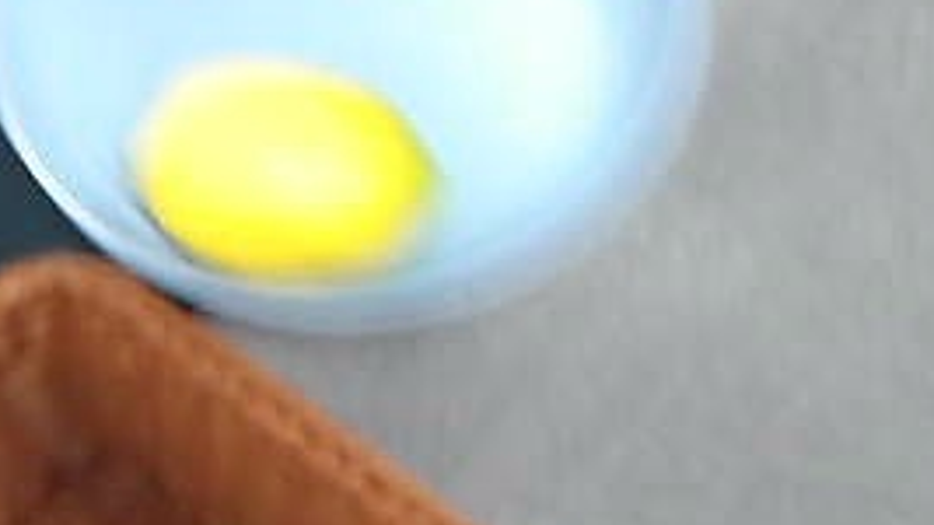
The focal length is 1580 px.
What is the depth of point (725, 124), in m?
0.522
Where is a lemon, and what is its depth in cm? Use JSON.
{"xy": [281, 173], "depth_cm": 45.8}
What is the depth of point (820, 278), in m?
0.498
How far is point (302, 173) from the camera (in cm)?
45.8
